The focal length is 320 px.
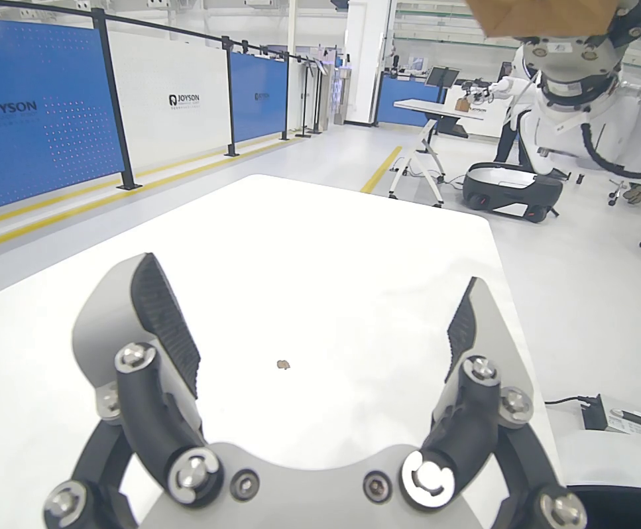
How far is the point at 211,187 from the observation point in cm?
270.4

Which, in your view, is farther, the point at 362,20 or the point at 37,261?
the point at 362,20

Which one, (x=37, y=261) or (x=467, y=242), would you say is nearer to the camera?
(x=467, y=242)

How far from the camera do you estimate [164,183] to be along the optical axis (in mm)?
2700

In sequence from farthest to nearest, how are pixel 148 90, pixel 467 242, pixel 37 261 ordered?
pixel 148 90 → pixel 37 261 → pixel 467 242

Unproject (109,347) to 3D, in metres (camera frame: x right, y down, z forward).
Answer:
(-0.057, 0.022, 0.082)

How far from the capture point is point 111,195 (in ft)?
7.657

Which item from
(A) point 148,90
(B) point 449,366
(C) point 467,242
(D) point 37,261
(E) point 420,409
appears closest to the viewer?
(E) point 420,409

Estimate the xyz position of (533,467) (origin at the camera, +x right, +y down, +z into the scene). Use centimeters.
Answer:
(5.0, 4.7, 7.2)

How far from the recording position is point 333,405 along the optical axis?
0.889 ft

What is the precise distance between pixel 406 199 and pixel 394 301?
8.438 feet

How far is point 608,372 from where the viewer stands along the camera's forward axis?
1200mm

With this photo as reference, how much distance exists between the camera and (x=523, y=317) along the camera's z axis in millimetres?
1480

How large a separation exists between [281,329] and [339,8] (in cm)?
597.0

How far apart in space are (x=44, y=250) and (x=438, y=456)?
217.4 centimetres

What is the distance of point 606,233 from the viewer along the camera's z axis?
2.475 meters

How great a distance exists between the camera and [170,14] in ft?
15.422

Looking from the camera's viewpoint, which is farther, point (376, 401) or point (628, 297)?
point (628, 297)

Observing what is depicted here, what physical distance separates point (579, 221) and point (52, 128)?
3.952 metres

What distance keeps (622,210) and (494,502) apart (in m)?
4.070

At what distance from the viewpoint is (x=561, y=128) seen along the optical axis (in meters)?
0.316

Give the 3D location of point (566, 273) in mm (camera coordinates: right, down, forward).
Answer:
(1456, 53, 1876)

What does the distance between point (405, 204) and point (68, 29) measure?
2.341 meters
